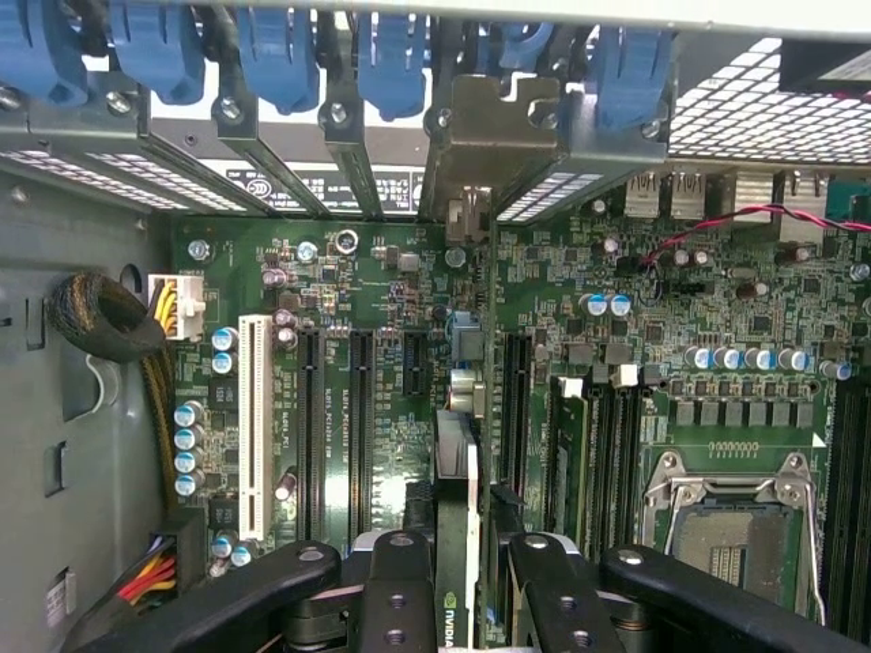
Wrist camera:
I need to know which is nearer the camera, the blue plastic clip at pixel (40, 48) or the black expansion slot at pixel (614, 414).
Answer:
The blue plastic clip
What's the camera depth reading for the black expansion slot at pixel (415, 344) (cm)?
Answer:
Roughly 21.3 cm
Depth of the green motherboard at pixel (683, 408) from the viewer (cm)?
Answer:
Roughly 21.8 cm
